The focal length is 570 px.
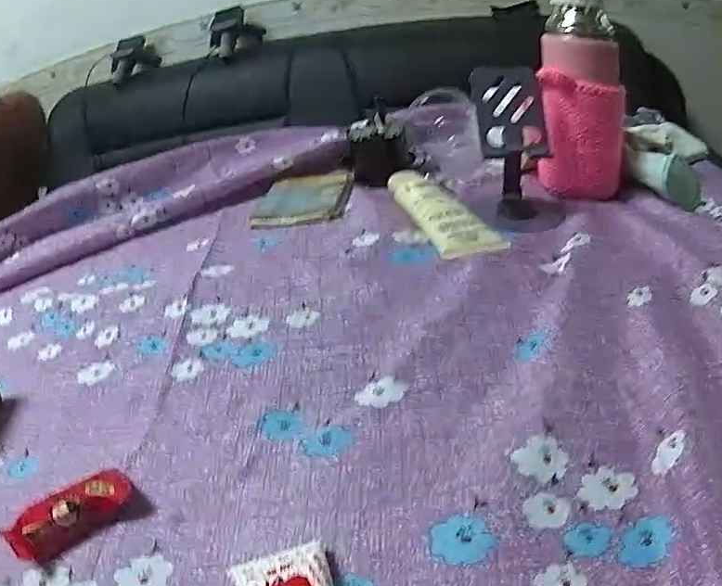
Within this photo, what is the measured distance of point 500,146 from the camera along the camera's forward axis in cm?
44.1

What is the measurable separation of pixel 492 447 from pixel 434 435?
2.8cm

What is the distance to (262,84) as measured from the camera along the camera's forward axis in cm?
146.6

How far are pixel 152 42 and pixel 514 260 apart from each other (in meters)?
1.675

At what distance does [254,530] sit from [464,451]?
0.098 metres

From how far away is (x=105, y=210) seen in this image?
23.97 inches

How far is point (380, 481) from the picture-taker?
23.4cm

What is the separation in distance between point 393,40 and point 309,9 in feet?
1.042

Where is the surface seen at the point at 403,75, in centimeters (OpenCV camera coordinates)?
(12.1, -57.3, 142.3)

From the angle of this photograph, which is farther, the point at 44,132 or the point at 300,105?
the point at 44,132

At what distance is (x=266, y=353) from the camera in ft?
1.078

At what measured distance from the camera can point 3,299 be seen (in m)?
0.453

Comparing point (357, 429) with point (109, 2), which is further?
point (109, 2)

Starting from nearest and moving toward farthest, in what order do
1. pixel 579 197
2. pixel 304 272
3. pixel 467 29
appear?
pixel 304 272 < pixel 579 197 < pixel 467 29

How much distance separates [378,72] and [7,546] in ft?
4.648

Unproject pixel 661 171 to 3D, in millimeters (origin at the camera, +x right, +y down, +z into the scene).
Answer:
(258, -117, 440)

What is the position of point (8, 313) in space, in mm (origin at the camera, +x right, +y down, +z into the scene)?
(-299, 5, 427)

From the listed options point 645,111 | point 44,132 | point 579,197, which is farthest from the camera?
point 44,132

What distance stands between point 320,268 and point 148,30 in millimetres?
1629

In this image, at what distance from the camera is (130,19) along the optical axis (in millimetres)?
1622

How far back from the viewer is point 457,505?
21.6 cm

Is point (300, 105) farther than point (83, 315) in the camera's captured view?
Yes

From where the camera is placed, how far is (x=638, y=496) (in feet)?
0.686
